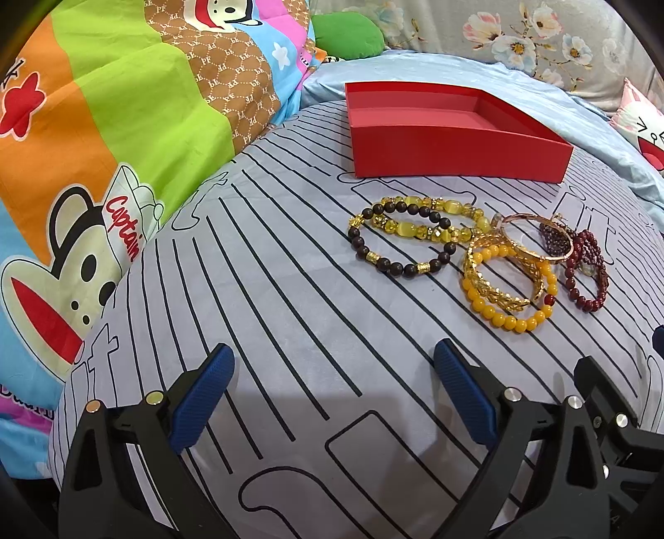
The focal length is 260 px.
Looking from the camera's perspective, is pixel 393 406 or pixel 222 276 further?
pixel 222 276

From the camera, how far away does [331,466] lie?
86mm

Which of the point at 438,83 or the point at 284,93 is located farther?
the point at 284,93

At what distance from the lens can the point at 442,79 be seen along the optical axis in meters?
0.405

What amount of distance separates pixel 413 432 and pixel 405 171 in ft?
0.643

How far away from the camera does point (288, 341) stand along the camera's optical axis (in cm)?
12.9

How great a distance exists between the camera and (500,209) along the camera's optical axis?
0.559 ft

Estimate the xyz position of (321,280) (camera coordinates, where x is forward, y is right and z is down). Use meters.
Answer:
(0.151, -0.006, 0.006)

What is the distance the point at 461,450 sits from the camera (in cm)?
8.1

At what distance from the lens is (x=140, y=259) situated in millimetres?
188

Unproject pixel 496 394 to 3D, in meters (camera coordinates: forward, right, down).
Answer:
(0.065, 0.056, 0.042)

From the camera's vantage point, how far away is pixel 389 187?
20.1 cm

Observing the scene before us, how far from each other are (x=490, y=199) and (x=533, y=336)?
12.4 cm

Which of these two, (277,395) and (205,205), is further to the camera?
(205,205)

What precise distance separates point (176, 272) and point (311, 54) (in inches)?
24.86

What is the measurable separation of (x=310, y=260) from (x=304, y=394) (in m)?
0.082

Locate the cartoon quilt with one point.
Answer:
(124,124)

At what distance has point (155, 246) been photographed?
195mm
